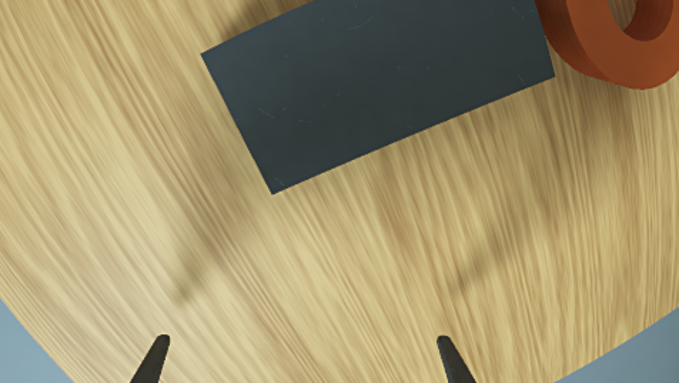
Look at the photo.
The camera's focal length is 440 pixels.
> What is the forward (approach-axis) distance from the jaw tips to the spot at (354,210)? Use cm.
1.6 centimetres
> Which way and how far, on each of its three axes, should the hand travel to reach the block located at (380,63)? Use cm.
1.9 centimetres to the right, 9.2 centimetres up, 0.2 centimetres back
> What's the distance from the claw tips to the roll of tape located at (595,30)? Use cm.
13.6 centimetres
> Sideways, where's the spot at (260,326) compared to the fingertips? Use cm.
1.6 centimetres to the left
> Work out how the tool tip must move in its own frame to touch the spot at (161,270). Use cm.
4.9 centimetres to the left, 2.1 centimetres up, 1.2 centimetres forward
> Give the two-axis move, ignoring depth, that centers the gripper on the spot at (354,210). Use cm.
1.6 centimetres to the right, 4.2 centimetres up
